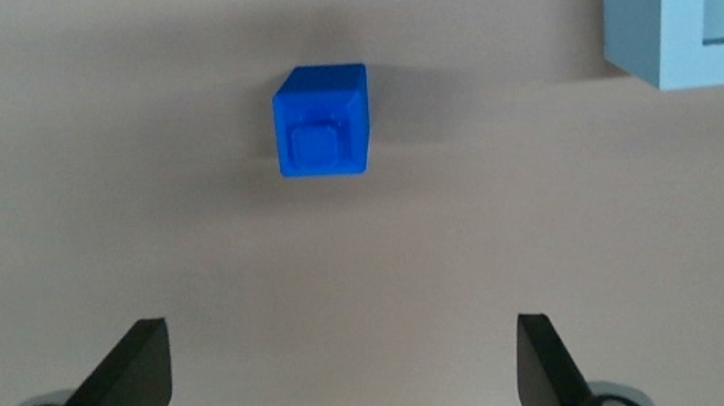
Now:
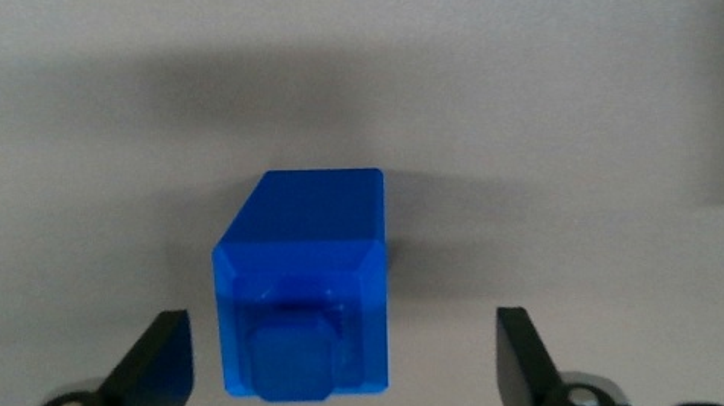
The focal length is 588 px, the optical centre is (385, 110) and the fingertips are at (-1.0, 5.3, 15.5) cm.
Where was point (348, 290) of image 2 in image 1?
[343, 114]
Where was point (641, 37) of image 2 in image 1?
out of view
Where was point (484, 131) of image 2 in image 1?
[427, 39]
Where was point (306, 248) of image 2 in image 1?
[320, 96]
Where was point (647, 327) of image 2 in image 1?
[529, 158]
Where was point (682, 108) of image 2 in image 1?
[546, 22]
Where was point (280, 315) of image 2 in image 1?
[307, 125]
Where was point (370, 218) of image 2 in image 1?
[355, 80]
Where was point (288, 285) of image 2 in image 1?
[311, 112]
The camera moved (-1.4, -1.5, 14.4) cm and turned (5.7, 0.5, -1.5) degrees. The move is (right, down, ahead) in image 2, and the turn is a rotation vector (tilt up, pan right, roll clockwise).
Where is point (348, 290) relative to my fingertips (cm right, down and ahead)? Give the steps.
Same point in image 1: (343, 114)
Lens distortion: small
Without the rotation = (343, 114) rotated by (-5.7, -0.5, 1.5) degrees = (337, 172)
Parallax in y = 172 - 290 = -118 px
Pixels from centre = 172 - 110 = 62 px
Depth = (focal length * move down - pixels from centre * move ahead) / parallax = (588 * (-1.5) - 62 * 14.4) / (-118) = (-882 - 892.8) / (-118) = -1774.8 / (-118) = 15.0 cm
Right of the camera = (x - centre x) * depth / focal length = (348 - 385) * 15.0 / 588 = -0.9 cm
Down from the camera = (y - centre y) * depth / focal length = (290 - 110) * 15.0 / 588 = 4.6 cm
Offset = (right, down, depth) - fingertips = (-0.9, 4.6, 15.0) - (-1.0, 5.3, 15.5) = (0.1, -0.7, -0.5) cm
Between the fingers? yes
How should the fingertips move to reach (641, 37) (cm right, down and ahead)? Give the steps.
Same point in image 1: out of view, so can't triangulate
Depth by eye: about 21.0 cm
Right of the camera = (x - centre x) * depth / focal length = (641 - 385) * 21.0 / 588 = 9.1 cm
Down from the camera = (y - centre y) * depth / focal length = (37 - 110) * 21.0 / 588 = -2.6 cm
Offset = (right, down, depth) - fingertips = (9.1, -2.6, 21.0) - (-1.0, 5.3, 15.5) = (10.1, -7.9, 5.5) cm
Between the fingers? no
